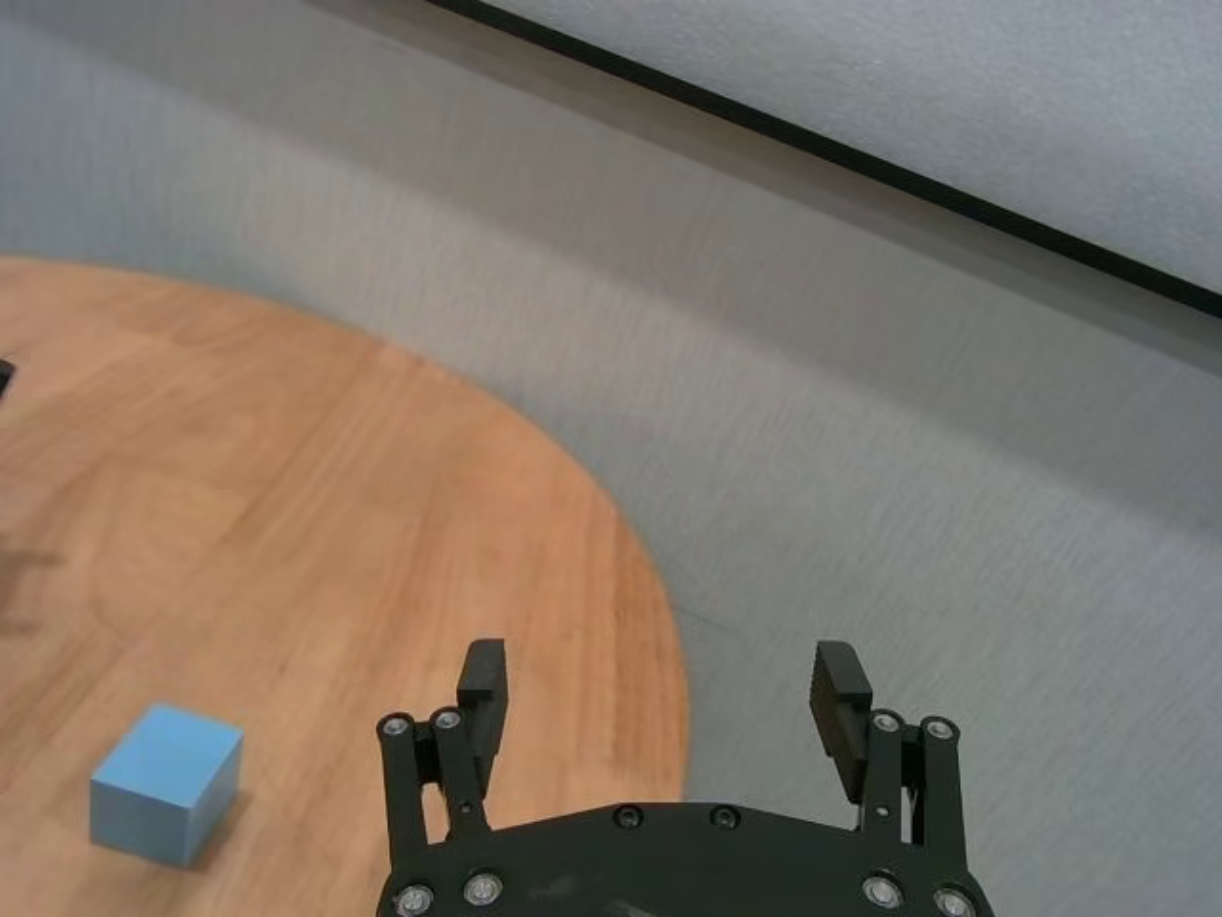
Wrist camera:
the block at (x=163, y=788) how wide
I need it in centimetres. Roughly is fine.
4 centimetres
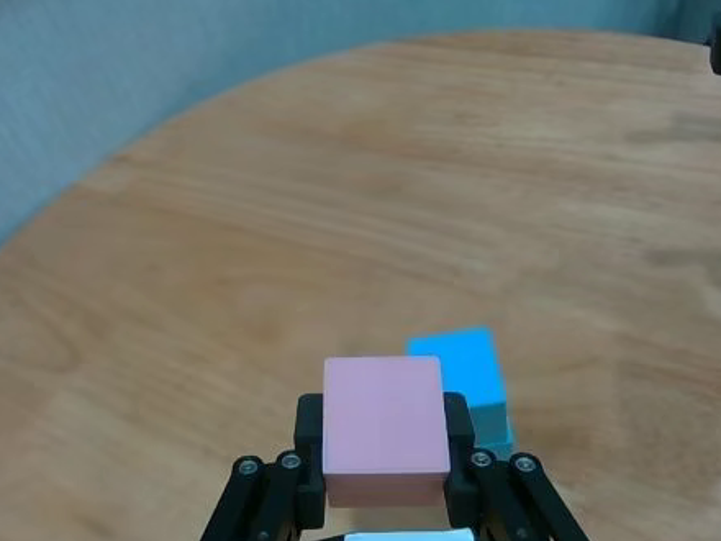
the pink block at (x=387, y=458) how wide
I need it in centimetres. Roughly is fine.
3 centimetres
